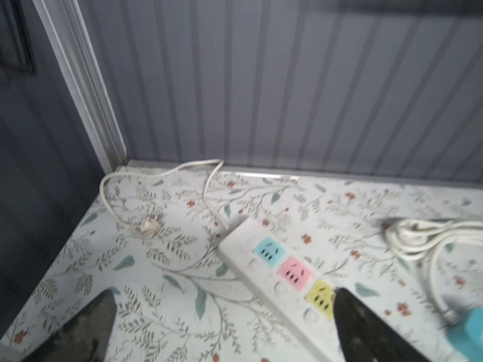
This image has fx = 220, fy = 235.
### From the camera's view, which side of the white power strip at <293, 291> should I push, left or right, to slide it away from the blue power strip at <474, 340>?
Right.

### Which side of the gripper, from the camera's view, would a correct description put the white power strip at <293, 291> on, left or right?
Right.

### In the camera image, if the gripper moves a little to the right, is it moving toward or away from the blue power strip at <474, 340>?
Toward.

